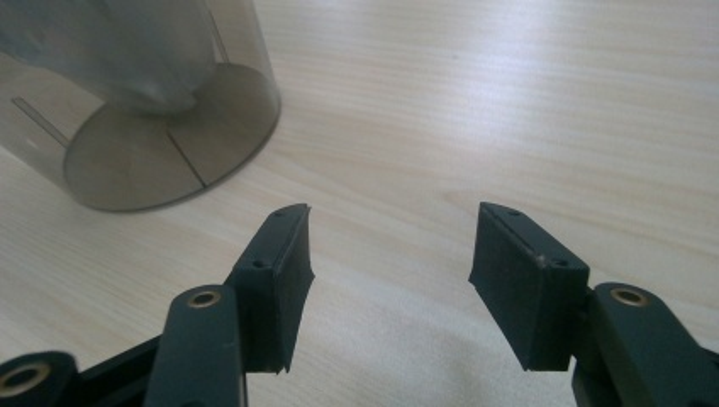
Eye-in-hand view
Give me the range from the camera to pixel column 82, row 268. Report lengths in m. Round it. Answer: Depth: 0.18 metres.
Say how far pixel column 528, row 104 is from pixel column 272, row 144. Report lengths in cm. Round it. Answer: Approximately 15 centimetres.
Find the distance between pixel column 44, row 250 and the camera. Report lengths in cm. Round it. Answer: It's 19 centimetres away.
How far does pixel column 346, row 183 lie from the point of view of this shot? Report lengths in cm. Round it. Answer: The depth is 19 centimetres.
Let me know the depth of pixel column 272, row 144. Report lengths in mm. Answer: Roughly 221 millimetres.
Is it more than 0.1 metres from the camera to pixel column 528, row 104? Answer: yes
